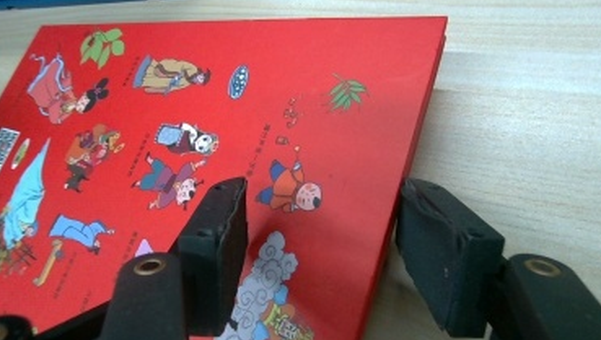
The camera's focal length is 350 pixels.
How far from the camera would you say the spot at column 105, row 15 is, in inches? 9.5 in
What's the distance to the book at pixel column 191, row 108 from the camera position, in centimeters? 13.4 cm
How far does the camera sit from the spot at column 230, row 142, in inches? 4.5 in
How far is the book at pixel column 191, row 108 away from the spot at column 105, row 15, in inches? 6.5 in
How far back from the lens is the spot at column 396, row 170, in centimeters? 8.9 cm
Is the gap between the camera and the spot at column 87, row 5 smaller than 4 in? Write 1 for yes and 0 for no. 0
